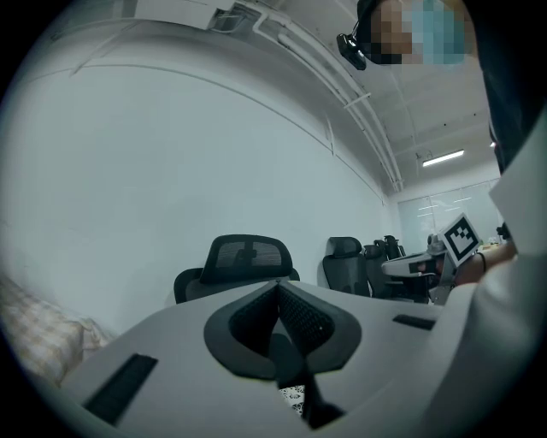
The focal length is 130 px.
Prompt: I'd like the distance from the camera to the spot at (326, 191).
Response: ~43.0 inches.

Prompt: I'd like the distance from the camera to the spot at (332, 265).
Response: ~33.3 inches.

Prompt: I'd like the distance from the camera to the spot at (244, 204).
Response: ~24.6 inches.

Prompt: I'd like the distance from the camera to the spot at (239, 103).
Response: ~27.9 inches.

